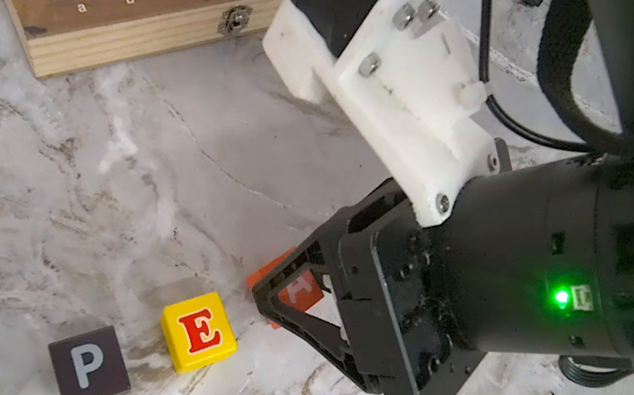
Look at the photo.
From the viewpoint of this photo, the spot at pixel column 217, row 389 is two hundred twenty-five millimetres away.
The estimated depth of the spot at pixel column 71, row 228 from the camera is two hundred thirty-one millimetres.
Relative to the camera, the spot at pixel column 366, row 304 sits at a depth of one hundred fifty-two millimetres.
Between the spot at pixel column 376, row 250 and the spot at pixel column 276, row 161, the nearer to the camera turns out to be the spot at pixel column 376, row 250.
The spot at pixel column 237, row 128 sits two hundred ninety-four millimetres from the camera.
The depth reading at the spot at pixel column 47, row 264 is two hundred nineteen millimetres.
